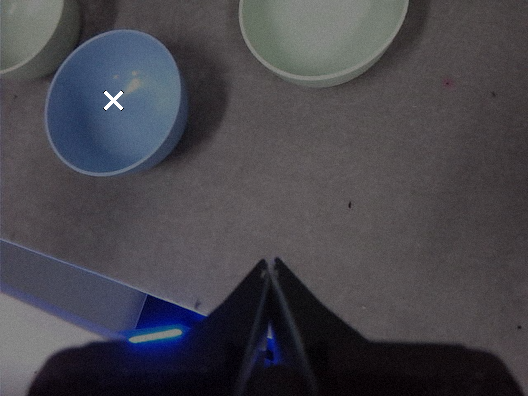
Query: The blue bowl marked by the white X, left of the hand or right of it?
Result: left
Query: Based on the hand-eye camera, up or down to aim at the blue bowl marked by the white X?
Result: up
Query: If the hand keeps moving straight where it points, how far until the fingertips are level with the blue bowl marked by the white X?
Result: 285 millimeters
